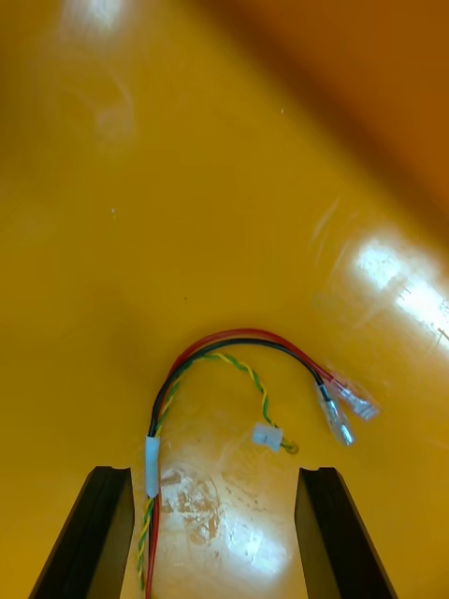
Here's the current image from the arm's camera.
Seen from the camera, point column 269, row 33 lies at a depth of 4 inches.
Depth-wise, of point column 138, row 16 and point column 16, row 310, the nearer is point column 138, row 16.
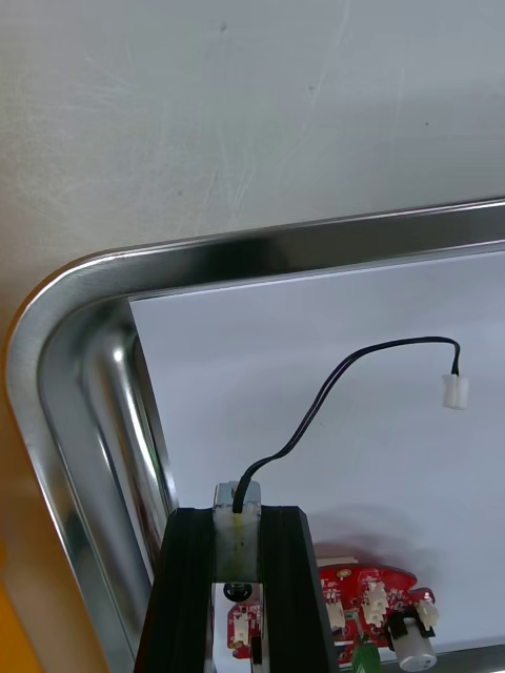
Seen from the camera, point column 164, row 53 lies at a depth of 5 inches.
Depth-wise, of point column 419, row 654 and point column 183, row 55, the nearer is point column 183, row 55.
